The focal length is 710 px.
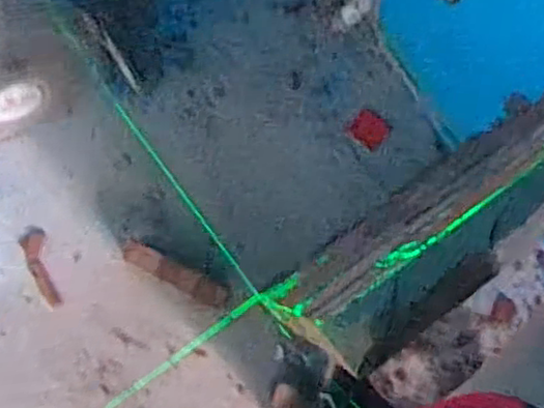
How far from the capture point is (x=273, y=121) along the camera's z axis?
4.899ft

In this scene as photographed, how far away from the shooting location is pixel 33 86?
1.27 meters

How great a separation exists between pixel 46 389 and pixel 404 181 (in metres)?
0.82

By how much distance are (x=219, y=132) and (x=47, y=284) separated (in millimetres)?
464

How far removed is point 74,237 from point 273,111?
0.48 m

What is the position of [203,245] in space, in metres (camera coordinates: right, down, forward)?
(-0.137, 0.084, 1.428)

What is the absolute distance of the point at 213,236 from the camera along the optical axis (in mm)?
1427

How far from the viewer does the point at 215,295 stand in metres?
1.44

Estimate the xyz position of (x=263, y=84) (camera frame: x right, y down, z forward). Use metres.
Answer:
(-0.017, -0.250, 1.494)

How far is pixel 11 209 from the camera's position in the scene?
137.2 cm

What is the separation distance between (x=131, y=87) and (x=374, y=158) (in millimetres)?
527

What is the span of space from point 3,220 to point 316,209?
2.038 ft

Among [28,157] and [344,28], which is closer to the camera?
[28,157]

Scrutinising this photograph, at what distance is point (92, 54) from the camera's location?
133.5cm

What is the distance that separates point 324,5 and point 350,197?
40.2cm

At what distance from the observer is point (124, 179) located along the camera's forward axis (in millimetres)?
1407

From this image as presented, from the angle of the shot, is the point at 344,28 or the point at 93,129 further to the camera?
the point at 344,28

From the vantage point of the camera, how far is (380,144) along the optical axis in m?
1.53

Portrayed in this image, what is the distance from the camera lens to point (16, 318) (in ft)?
4.63

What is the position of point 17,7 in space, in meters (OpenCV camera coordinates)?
(-0.437, -0.337, 1.207)
